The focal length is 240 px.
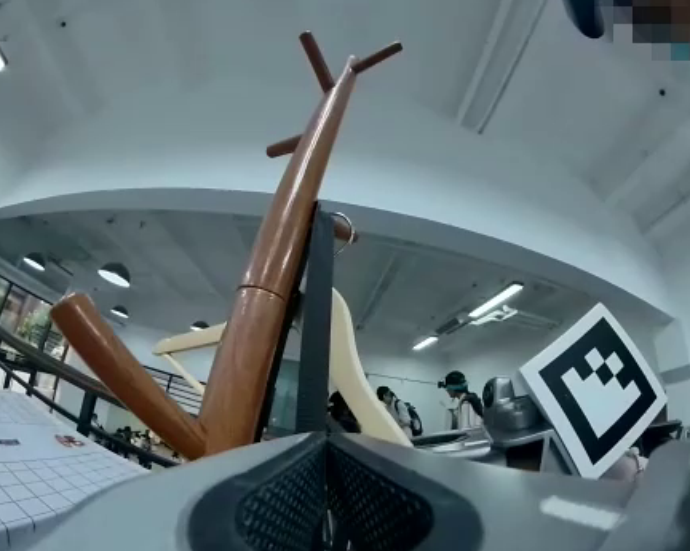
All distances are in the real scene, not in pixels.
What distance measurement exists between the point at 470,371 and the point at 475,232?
470.0cm

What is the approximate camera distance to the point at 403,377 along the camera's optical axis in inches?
194.01

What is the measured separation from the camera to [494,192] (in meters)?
1.549

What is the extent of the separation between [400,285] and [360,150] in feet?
8.951

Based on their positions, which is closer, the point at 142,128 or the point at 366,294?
the point at 142,128

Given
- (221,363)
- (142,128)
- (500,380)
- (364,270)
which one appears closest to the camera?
(221,363)

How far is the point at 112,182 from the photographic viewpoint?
1.257 metres

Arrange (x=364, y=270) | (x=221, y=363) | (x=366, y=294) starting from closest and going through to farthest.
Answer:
(x=221, y=363), (x=364, y=270), (x=366, y=294)

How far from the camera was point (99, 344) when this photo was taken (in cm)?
6.0

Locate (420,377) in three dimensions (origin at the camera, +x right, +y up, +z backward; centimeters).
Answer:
(173.6, -222.6, -497.0)

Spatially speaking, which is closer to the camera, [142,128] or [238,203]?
[238,203]

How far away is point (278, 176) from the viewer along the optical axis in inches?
53.35

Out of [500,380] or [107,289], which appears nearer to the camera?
[500,380]

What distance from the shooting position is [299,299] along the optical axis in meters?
0.149

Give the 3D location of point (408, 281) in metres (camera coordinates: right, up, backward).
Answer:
(1.026, -0.090, -3.909)

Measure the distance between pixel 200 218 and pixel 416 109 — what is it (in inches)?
124.93

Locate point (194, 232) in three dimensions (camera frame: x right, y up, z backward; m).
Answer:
(-2.458, 0.789, -3.569)

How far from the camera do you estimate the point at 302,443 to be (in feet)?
0.274

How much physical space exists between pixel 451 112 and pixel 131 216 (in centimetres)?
441.9

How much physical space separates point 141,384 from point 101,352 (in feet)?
0.066

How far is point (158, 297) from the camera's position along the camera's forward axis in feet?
15.973

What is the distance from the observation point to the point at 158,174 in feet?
4.288

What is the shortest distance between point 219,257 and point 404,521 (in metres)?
4.665
